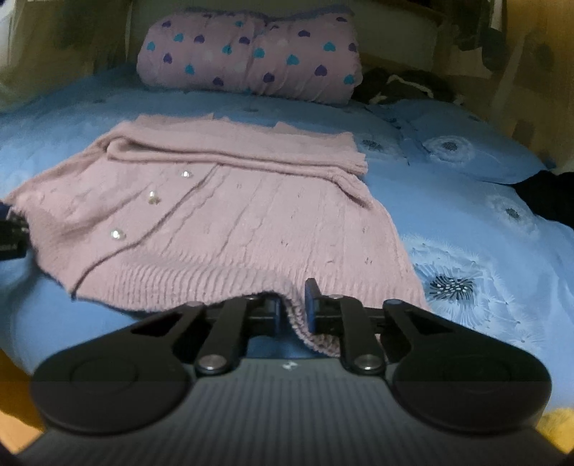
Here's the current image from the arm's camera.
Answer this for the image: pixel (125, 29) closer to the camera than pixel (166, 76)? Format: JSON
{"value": false}
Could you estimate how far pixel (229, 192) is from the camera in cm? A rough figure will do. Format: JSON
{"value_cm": 28}
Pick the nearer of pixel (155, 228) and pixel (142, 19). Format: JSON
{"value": "pixel (155, 228)"}
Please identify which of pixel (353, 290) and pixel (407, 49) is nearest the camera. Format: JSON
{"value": "pixel (353, 290)"}
